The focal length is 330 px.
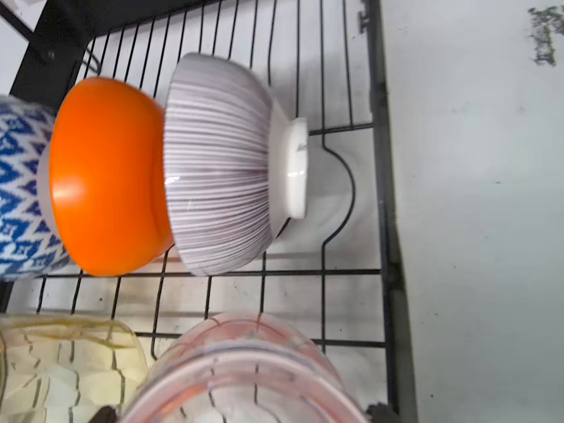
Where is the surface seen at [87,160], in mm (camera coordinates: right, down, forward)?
(-92, -22, 147)

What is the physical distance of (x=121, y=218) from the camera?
15.7 centimetres

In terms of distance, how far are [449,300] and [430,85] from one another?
14.1 centimetres

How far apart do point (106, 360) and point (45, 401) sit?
0.04 meters

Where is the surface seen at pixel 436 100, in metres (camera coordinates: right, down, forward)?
(0.103, -0.070, 0.244)

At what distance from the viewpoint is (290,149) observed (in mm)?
158

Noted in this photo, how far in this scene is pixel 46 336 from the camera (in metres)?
0.14

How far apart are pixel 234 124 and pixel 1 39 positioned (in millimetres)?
516

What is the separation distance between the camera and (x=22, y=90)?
260mm

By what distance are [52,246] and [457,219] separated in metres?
0.25

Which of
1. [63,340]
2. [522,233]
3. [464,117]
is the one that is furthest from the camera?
[464,117]

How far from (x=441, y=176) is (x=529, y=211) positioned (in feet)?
0.16

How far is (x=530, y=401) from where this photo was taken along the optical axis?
6.69 inches

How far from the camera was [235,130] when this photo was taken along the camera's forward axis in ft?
0.46

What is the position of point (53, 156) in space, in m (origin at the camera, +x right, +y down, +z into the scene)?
(-0.107, -0.024, 0.143)

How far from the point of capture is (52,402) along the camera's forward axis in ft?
0.43

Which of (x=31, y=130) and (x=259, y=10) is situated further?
(x=259, y=10)

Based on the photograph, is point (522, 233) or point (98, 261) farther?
point (522, 233)

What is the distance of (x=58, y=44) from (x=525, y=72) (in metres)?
0.38

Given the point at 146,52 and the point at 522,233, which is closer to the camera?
the point at 522,233

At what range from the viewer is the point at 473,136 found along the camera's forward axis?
229 millimetres

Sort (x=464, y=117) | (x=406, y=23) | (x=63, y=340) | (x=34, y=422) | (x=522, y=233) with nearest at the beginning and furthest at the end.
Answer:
1. (x=34, y=422)
2. (x=63, y=340)
3. (x=522, y=233)
4. (x=464, y=117)
5. (x=406, y=23)

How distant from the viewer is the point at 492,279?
194 millimetres
